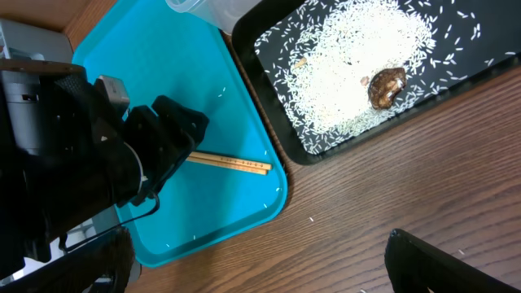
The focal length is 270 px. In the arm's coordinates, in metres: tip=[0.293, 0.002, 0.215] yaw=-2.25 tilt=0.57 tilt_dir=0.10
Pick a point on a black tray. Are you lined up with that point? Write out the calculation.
Black tray: pixel (503, 15)
Spot straight below the gripper: (340, 170)
Offset right in the picture ~ 0.136 m
Offset up in the picture ~ 0.146 m
Picture right, in the arm's axes = (cos(yaw), sin(yaw)) = (cos(-2.25), sin(-2.25)) = (-0.628, -0.778)
Picture up, in the arm's axes = (-sin(yaw), cos(yaw)) = (0.778, -0.628)
Move = offset right * picture right + offset up * picture up = 0.136 * (-0.628, -0.778) + 0.146 * (0.778, -0.628) = (0.028, -0.197) m
Goal = tip + move = (0.293, 0.002) + (0.028, -0.197) = (0.321, -0.195) m
Distance to move = sqrt(0.028**2 + (-0.197)**2) = 0.199 m
Lined up (within 0.02 m)? 0.199 >= 0.02, so no
